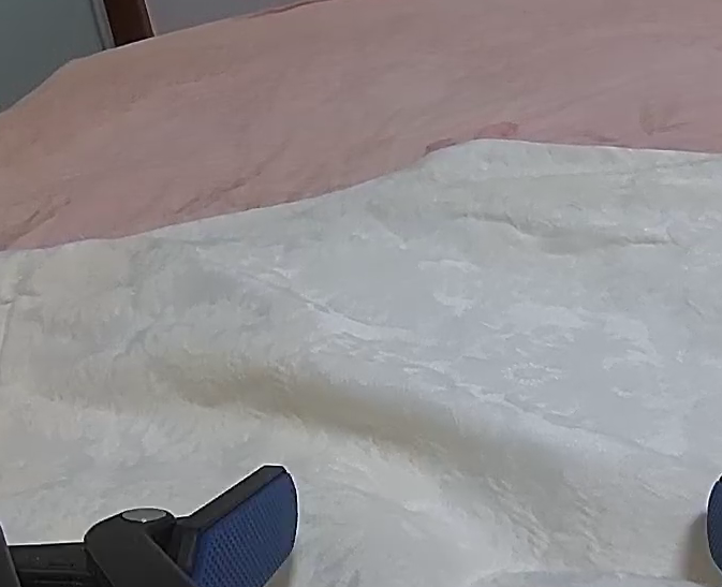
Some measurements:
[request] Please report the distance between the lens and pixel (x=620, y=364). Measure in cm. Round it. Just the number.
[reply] 22
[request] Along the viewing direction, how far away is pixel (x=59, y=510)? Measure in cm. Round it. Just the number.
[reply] 21
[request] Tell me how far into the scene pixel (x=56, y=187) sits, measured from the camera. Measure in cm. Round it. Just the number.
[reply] 47
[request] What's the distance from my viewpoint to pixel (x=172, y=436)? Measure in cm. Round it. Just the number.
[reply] 23
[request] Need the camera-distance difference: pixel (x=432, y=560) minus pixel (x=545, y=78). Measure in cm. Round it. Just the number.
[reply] -30
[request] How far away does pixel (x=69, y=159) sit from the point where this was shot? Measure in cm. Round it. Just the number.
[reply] 51
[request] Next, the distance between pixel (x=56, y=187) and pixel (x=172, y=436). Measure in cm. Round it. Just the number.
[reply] 29
